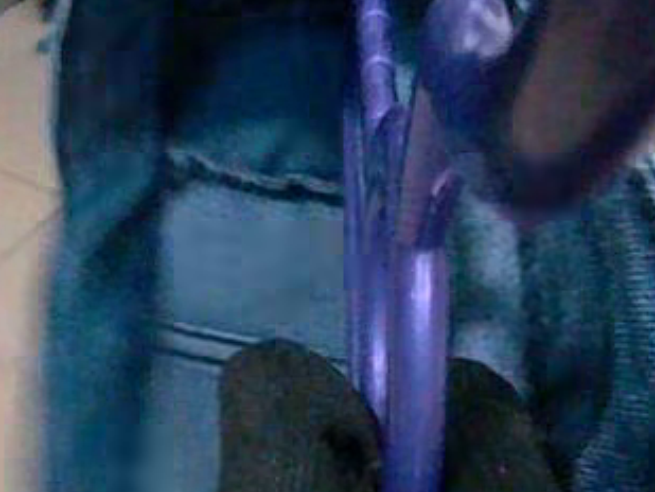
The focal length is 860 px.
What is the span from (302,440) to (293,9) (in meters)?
0.13

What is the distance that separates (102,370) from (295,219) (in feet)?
0.18

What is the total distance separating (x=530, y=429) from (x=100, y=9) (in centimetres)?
12.3

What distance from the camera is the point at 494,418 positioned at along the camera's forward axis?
78mm

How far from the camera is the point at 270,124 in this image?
190 millimetres

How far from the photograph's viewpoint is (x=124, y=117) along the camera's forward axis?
7.27 inches

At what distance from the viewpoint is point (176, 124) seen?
7.50 inches

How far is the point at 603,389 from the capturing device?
127 mm

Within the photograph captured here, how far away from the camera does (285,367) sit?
0.08 meters

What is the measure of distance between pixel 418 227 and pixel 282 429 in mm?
21

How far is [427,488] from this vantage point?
0.232 feet

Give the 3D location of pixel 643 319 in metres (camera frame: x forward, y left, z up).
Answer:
(0.118, -0.043, -0.010)

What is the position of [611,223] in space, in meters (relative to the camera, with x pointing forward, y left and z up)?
(0.118, -0.038, 0.003)

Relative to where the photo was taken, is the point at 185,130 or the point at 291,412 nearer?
the point at 291,412

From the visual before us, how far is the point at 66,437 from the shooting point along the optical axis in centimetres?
17.8

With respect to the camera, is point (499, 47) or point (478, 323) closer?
point (499, 47)

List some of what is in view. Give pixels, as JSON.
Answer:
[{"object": "purple hanger", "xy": [399, 346]}]

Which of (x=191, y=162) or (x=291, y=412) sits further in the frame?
(x=191, y=162)
